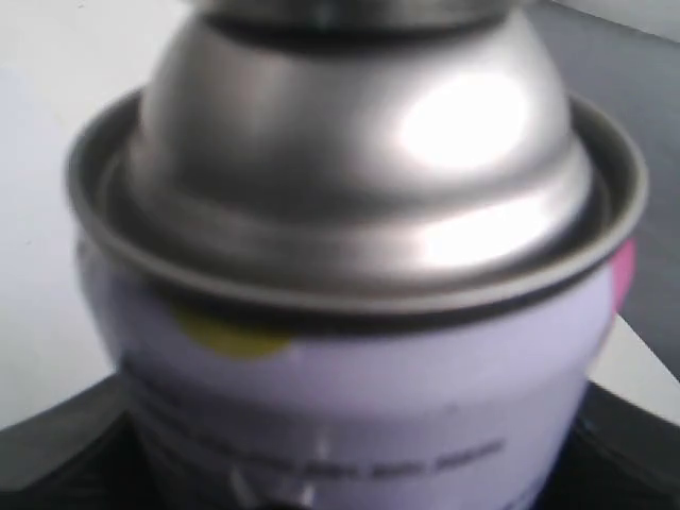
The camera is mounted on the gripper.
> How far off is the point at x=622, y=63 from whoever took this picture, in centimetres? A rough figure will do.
About 62 centimetres.
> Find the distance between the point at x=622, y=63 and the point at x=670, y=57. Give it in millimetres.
I'd say 50 millimetres.
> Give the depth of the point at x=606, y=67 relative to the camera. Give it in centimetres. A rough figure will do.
It's roughly 63 centimetres from the lens.
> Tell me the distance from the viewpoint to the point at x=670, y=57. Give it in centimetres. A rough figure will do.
Looks like 58 centimetres.
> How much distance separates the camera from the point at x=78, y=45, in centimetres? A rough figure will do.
38 centimetres from the camera.
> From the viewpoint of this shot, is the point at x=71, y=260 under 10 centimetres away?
No.
